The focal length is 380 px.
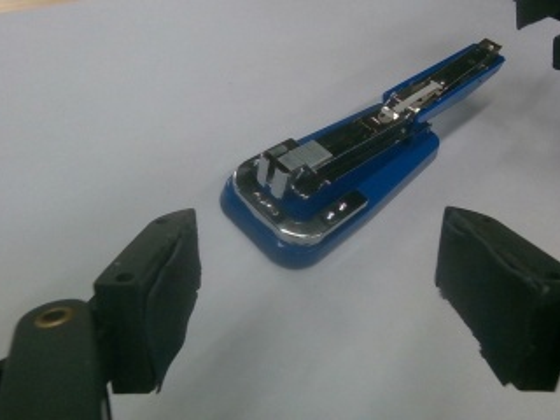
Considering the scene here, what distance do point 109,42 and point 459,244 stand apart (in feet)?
0.854

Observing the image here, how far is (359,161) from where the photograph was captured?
183mm

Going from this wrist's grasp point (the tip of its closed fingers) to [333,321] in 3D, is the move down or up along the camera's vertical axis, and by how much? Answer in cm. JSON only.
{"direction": "down", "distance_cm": 3.8}

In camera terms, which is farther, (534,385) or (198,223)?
(198,223)

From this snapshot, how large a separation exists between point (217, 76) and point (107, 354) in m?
0.218

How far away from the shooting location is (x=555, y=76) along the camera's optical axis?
0.335 m

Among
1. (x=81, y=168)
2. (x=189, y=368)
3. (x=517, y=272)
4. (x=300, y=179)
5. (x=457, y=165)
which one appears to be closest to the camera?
(x=517, y=272)

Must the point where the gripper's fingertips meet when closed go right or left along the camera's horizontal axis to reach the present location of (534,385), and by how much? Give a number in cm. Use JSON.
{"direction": "right", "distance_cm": 3.9}

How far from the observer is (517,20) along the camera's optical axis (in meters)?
0.251

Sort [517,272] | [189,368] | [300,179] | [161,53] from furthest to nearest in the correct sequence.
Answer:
1. [161,53]
2. [300,179]
3. [189,368]
4. [517,272]

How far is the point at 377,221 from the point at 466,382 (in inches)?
3.16

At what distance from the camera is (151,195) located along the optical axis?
0.595 feet

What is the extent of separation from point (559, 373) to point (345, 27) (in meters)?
0.320

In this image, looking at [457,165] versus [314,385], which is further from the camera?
[457,165]

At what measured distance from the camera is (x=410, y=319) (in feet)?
0.530

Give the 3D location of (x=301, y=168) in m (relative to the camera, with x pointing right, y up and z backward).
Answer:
(0.009, 0.017, -0.156)

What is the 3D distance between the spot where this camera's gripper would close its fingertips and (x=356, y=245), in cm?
7.3

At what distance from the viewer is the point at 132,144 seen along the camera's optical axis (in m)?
0.200

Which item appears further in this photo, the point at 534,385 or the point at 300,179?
the point at 300,179

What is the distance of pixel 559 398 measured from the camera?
145 millimetres

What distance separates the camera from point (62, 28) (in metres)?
0.258

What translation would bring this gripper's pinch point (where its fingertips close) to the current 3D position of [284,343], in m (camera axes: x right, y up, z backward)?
(-0.008, -0.044, -0.033)

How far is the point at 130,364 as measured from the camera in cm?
6.9

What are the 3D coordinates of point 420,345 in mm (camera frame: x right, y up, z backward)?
(58, -56, -155)

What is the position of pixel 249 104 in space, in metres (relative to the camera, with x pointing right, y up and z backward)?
(-0.019, 0.066, -0.238)

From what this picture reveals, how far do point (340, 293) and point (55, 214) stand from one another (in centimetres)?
12.9

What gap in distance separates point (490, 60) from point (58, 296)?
0.281 metres
